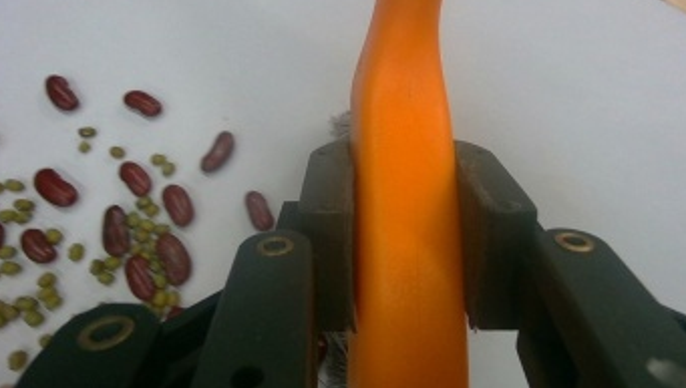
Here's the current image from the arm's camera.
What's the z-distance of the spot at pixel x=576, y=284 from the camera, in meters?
About 0.062 meters from the camera.
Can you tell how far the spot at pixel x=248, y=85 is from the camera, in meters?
0.175 meters from the camera.
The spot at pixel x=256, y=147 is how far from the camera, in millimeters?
167 millimeters.
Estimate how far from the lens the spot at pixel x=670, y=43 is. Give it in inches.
Looks like 8.2 inches.
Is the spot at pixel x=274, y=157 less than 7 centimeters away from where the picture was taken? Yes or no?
No.
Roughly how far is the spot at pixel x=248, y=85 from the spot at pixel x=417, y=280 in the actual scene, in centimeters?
My estimate is 12.3 centimeters.
